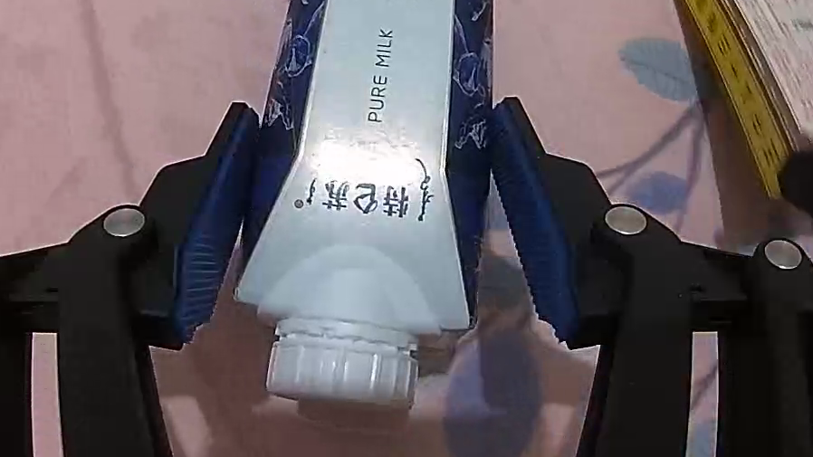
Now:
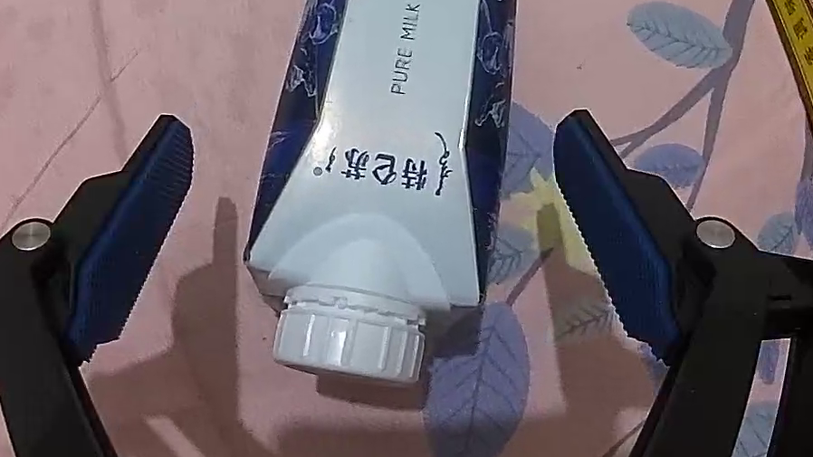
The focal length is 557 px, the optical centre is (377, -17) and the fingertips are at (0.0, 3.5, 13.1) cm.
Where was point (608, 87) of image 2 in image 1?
[602, 117]
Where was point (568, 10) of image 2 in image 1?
[564, 44]
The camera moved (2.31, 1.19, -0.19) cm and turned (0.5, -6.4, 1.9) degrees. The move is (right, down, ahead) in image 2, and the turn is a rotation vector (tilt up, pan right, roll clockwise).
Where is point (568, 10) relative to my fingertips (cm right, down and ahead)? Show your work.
In image 1: (564, 44)
Lens distortion: small
Without the rotation = (564, 44) rotated by (-0.5, 6.4, -1.9) degrees = (639, 44)
Disparity in x = 639 - 568 = 71 px
Pixels from centre = 639 - 377 = 262 px
Depth = (focal length * move right - pixels from centre * move ahead) / disparity = (557 * 2.31 - 262 * (-0.19)) / 71 = (1286.67 - (-49.78)) / 71 = 1336.45 / 71 = 18.8 cm
Right of the camera ≈ 6.7 cm
Down from the camera ≈ 1.0 cm
Offset = (right, down, depth) - fingertips = (6.7, 1.0, 18.8) - (0.0, 3.5, 13.1) = (6.7, -2.5, 5.7) cm
Would the fingertips close on that exact spot? no
